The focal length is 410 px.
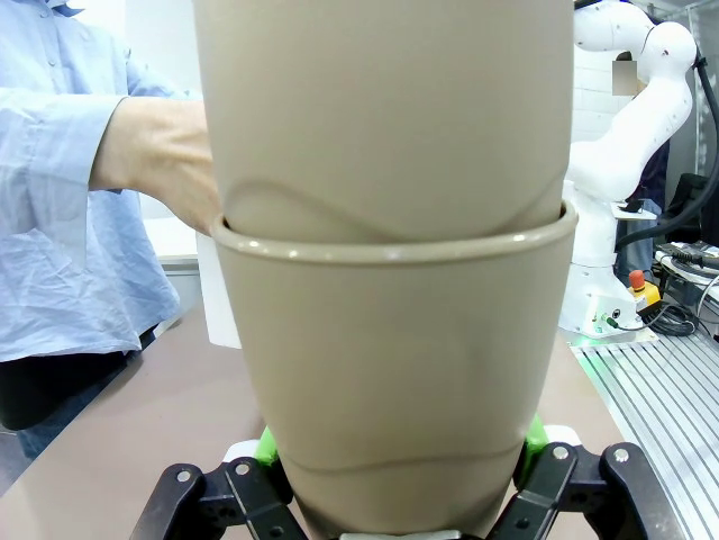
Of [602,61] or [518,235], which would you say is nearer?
[518,235]

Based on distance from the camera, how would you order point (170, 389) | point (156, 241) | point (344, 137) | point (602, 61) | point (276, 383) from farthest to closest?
point (602, 61) → point (156, 241) → point (170, 389) → point (276, 383) → point (344, 137)

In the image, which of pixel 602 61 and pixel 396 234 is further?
pixel 602 61

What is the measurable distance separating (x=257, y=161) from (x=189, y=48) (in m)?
2.657

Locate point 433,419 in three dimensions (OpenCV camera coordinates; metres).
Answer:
(0.014, 0.027, 0.072)

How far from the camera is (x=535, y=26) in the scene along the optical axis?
50mm

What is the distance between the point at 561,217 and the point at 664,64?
33.81 inches

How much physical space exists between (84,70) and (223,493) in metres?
0.581

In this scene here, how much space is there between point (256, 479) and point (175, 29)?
2579mm

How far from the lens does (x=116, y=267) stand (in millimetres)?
521

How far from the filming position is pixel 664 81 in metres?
0.584

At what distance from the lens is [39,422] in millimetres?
385

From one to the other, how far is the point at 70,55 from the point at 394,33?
0.594 m

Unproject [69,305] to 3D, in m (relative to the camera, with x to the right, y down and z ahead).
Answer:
(-0.351, 0.035, 0.404)

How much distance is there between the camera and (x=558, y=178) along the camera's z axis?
6.5cm

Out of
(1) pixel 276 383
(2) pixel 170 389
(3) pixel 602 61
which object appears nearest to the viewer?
(1) pixel 276 383

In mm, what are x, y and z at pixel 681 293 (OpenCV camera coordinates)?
(864, 44, 853)

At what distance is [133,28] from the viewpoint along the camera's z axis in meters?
1.562

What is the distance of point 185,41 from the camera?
2.029 meters

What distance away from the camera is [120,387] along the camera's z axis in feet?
1.488

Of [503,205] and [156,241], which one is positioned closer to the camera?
[503,205]

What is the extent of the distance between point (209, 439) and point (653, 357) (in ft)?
2.663

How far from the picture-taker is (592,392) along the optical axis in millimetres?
397
